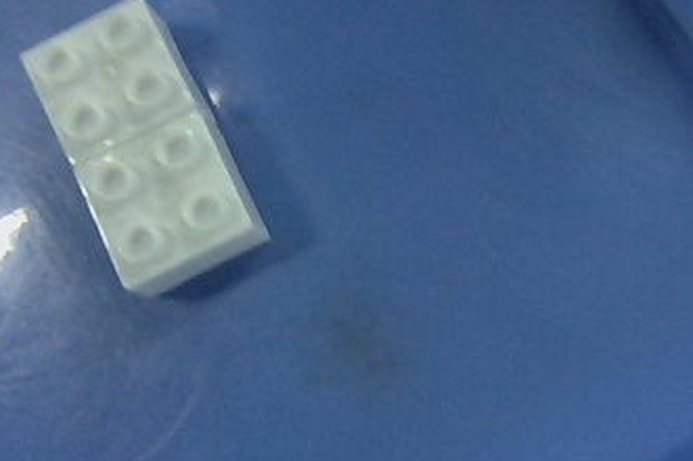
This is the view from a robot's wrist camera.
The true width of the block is 3 centimeters.
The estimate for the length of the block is 7 centimeters.
